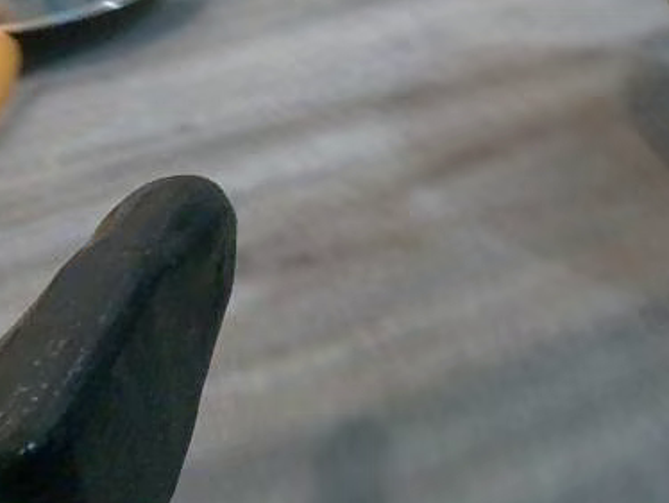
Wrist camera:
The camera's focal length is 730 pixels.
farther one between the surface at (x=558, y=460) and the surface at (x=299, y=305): the surface at (x=299, y=305)
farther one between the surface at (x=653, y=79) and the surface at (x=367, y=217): the surface at (x=653, y=79)
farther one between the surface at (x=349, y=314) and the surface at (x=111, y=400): the surface at (x=349, y=314)
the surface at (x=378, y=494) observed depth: 14.8 cm
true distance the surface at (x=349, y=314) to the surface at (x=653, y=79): 14.5 cm
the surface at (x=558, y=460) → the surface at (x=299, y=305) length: 7.2 cm
